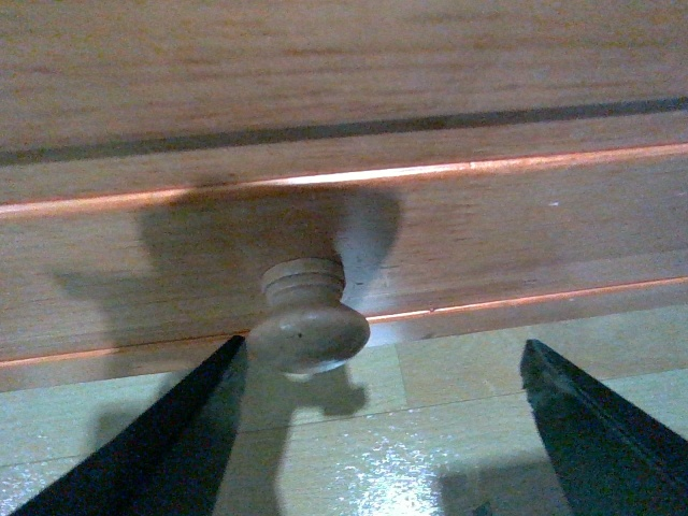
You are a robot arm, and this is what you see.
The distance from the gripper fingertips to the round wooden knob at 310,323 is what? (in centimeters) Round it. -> Around 3 centimeters.
